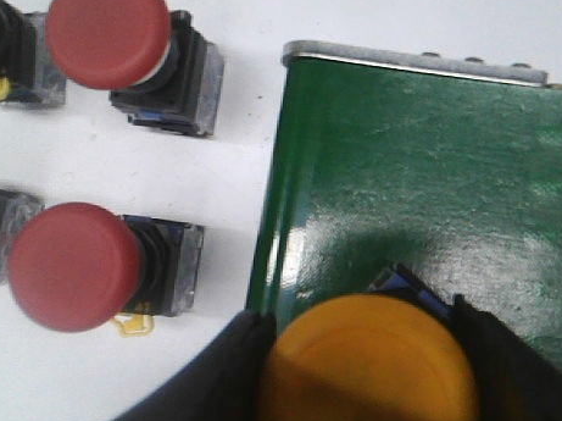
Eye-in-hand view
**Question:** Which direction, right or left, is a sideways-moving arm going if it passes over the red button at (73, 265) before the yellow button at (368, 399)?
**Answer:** right

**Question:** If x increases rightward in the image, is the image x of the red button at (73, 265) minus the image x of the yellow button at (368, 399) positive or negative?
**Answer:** negative

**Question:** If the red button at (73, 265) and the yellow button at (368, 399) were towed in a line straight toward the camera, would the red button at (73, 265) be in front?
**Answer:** no

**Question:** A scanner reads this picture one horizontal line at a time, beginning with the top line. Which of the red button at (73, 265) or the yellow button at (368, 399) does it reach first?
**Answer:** the red button

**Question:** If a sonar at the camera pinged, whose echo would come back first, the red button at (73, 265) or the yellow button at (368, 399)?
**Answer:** the yellow button

